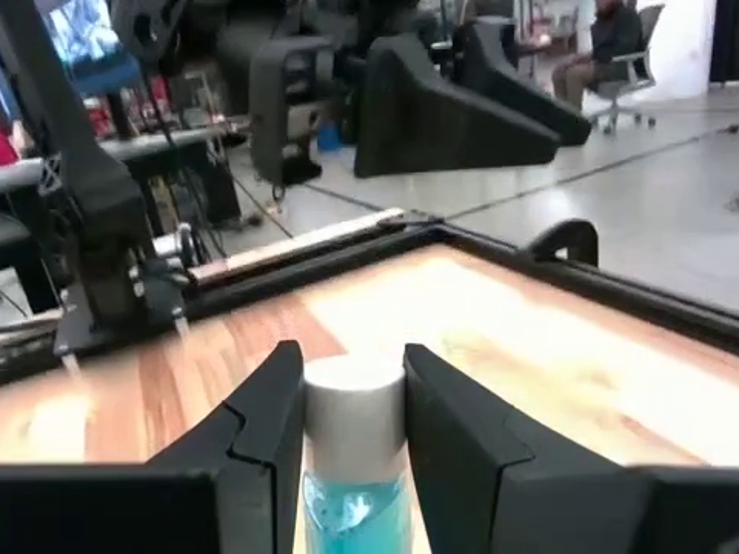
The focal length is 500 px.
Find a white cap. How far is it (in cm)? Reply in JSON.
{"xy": [354, 383], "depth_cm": 9.6}
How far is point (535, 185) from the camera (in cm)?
367.8
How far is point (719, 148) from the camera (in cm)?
358.5
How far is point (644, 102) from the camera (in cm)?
512.5
